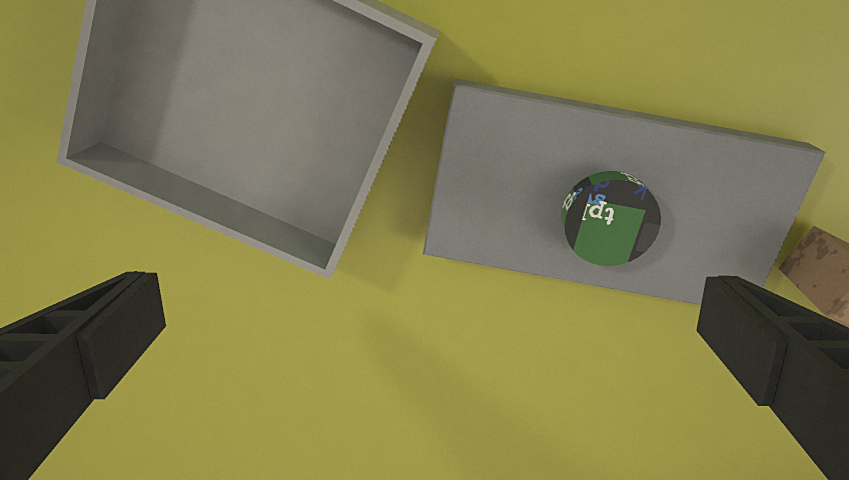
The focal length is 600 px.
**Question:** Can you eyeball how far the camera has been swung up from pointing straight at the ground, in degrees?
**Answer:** 25

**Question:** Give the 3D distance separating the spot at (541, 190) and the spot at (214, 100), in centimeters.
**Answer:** 7.9

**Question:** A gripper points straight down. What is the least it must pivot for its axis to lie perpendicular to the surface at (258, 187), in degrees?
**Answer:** 0

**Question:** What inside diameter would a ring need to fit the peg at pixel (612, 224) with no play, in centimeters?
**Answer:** 2.1

